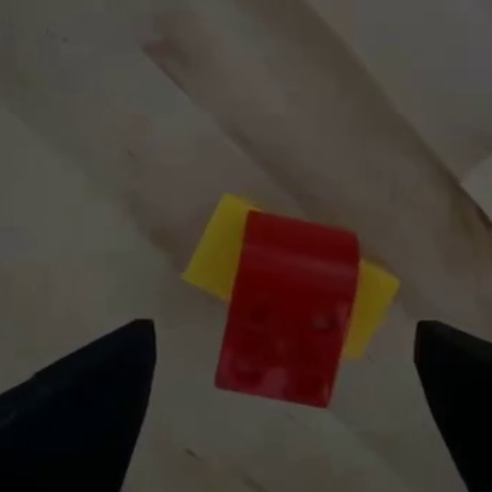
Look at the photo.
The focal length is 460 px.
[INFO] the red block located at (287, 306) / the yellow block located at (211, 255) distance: 32 mm
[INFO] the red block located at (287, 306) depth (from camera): 116 mm
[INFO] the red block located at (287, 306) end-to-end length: 47 mm
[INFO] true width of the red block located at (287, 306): 30 mm
